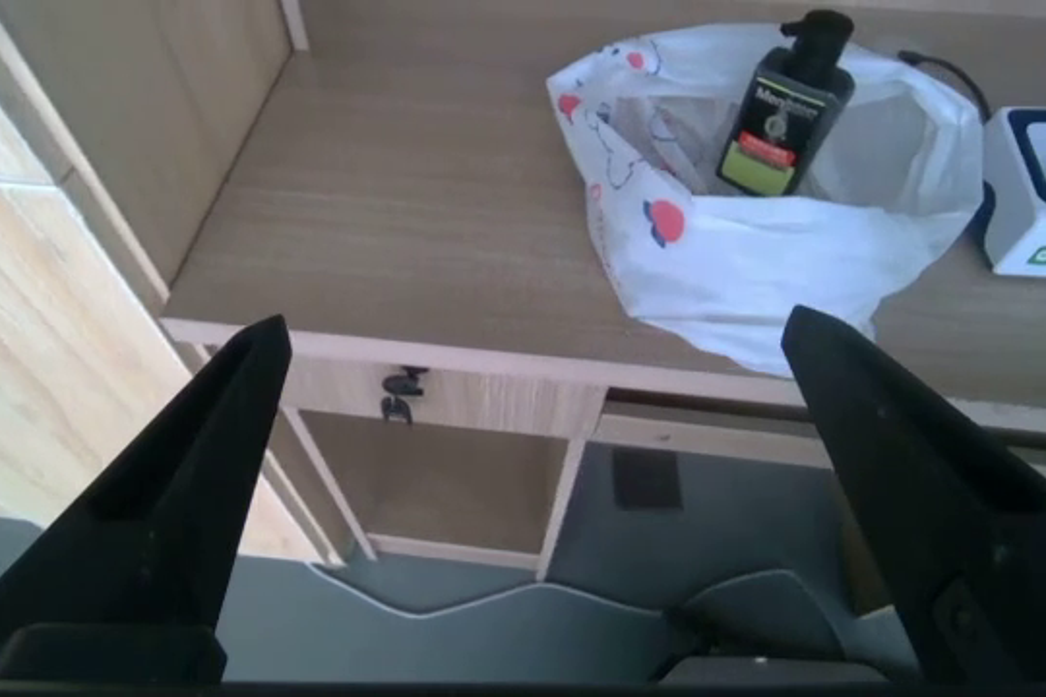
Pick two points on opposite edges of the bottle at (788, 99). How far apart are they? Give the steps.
Physical span ≈ 6.1 cm
Edges: (752, 78), (832, 126)
Span in pixels = sqrt((832 - 752)^2 + (126 - 78)^2) = 93 px
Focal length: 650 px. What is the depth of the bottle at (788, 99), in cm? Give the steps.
Depth = focal length * physical span / span in pixels = 650 * 6.1 / 93 = 42.6 cm
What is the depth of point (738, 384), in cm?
40.6
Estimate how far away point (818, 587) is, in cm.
99.6
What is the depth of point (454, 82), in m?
0.575
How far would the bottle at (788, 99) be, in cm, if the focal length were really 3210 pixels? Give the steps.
Depth = focal length * physical span / span in pixels = 3210 * 6.1 / 93 = 210.5 cm
